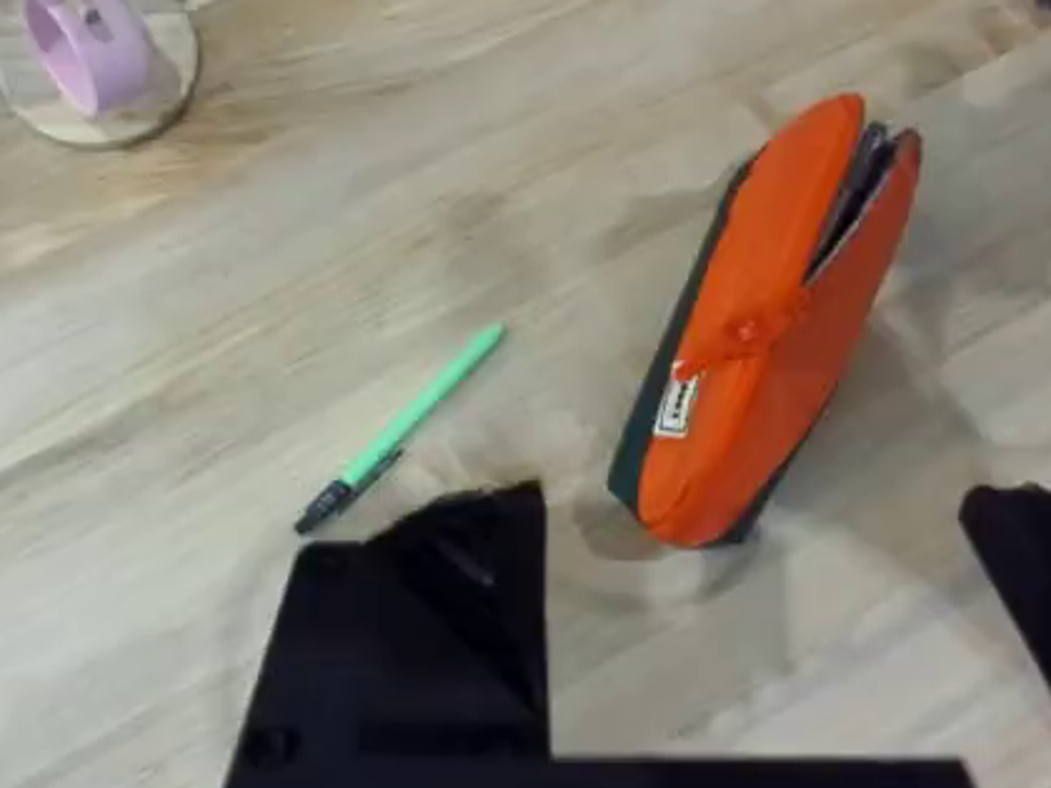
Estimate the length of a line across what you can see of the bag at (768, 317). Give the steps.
Physical size: about 22.3 cm
Edges: (669, 544), (862, 102)
Size in the image = sqrt((862 - 669)^2 + (544 - 102)^2) = 482 px
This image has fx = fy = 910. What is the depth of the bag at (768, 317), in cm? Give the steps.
Depth = focal length * physical size / size in the image = 910 * 22.3 / 482 = 42.1 cm
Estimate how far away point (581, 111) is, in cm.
50.2
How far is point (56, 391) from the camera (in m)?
0.454
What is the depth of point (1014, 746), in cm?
46.7
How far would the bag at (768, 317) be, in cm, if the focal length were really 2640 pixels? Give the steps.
Depth = focal length * physical size / size in the image = 2640 * 22.3 / 482 = 122.1 cm
